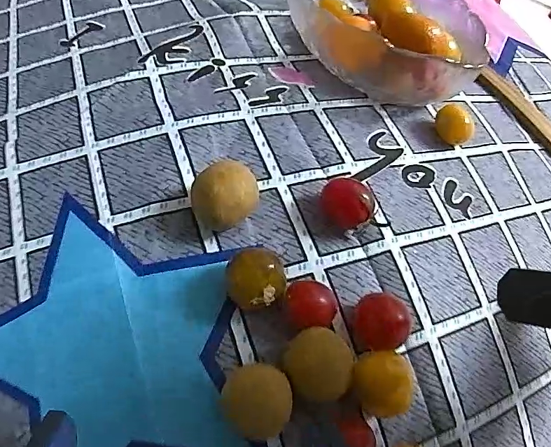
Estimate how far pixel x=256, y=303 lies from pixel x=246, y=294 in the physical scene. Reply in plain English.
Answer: Looks like 0.5 centimetres.
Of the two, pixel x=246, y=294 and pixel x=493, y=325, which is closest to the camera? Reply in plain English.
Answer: The nearer one is pixel x=246, y=294.
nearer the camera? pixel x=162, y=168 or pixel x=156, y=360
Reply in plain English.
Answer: Pixel x=156, y=360 is closer.
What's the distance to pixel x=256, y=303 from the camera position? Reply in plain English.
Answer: The camera is 15.1 centimetres from pixel x=256, y=303.
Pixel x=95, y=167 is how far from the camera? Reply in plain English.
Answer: It's 18.4 centimetres away.
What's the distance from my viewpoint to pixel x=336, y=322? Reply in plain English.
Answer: Looks like 16.6 centimetres.
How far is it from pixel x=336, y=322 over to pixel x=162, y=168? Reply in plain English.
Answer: 10.0 centimetres
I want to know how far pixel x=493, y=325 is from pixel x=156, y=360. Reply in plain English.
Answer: That's roughly 15.3 centimetres.
